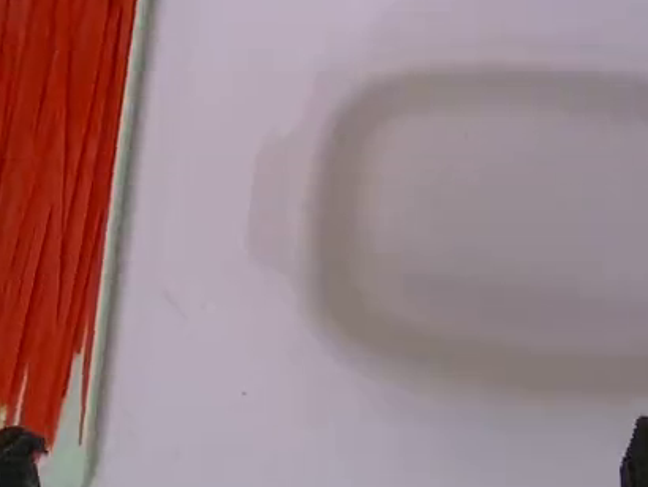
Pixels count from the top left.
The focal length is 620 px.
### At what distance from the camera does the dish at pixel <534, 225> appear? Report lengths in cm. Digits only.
28.6

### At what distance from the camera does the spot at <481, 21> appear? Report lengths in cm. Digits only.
29.3

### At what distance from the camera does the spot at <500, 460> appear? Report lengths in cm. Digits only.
29.2

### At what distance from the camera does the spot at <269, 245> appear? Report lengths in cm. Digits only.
31.5

